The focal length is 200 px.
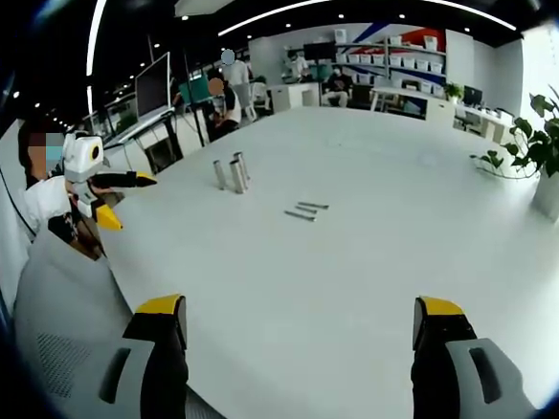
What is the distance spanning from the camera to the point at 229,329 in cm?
18.4

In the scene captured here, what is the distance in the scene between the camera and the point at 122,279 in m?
0.249

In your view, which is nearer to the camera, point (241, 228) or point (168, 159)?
point (241, 228)

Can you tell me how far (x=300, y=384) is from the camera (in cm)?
13.0

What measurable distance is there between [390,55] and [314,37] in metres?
2.046

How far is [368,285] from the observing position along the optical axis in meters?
0.201

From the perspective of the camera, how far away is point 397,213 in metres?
0.284

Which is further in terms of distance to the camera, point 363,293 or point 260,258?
point 260,258

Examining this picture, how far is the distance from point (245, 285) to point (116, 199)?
2880 mm

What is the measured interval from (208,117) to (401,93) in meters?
2.775

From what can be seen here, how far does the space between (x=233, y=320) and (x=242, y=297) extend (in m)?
0.032

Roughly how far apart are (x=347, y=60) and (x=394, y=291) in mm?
5831

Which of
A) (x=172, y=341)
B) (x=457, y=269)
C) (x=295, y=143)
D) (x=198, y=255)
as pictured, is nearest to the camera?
(x=172, y=341)

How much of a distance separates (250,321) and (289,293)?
0.178 ft

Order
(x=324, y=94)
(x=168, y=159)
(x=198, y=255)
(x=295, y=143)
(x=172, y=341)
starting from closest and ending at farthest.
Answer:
(x=172, y=341), (x=198, y=255), (x=295, y=143), (x=168, y=159), (x=324, y=94)

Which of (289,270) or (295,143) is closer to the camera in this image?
(289,270)

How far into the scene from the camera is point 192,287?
0.232 metres

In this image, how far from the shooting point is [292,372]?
14.1 centimetres

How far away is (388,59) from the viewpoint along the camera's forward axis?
3462mm

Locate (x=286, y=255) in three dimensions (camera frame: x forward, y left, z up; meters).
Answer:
(0.257, -0.009, -0.060)

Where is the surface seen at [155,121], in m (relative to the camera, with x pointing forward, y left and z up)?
(0.599, 0.461, 0.322)

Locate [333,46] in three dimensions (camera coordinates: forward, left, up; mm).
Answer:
(2829, -976, 3101)

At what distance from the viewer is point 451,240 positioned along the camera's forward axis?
218 millimetres
